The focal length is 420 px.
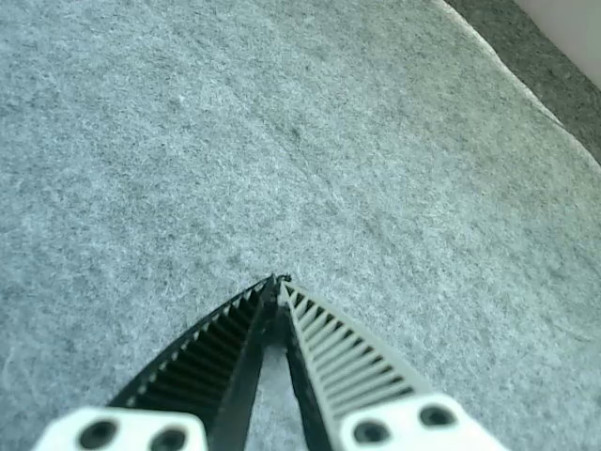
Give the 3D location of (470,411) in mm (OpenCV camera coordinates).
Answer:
(77, 84, 193)

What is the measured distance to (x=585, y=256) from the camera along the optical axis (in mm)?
270

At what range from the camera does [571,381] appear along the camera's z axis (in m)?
0.223

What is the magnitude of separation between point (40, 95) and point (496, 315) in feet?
0.784

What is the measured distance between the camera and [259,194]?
0.199 meters

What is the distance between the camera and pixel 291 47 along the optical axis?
0.814 feet

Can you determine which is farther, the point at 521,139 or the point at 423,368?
the point at 521,139

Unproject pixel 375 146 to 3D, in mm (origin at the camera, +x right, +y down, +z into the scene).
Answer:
(42, -46, 240)

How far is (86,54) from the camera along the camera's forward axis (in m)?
0.195

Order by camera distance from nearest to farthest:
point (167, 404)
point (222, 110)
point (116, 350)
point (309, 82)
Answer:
point (167, 404) < point (116, 350) < point (222, 110) < point (309, 82)

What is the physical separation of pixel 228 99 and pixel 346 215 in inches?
3.31

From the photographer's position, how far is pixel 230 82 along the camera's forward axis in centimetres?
22.1

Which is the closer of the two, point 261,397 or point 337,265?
point 261,397

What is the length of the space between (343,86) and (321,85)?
0.048 ft

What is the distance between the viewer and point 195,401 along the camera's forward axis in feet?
0.278

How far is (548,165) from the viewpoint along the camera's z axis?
11.61 inches

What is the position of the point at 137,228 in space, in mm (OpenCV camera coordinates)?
(-66, 1, 171)

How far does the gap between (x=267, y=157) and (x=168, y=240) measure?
0.214ft

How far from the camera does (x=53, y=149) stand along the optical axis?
172mm

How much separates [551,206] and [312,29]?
19.1 centimetres

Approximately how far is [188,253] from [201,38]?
0.399 feet

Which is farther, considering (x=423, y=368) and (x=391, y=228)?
(x=391, y=228)

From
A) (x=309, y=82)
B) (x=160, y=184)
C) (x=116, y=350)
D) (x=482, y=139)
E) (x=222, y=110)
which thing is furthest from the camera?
(x=482, y=139)
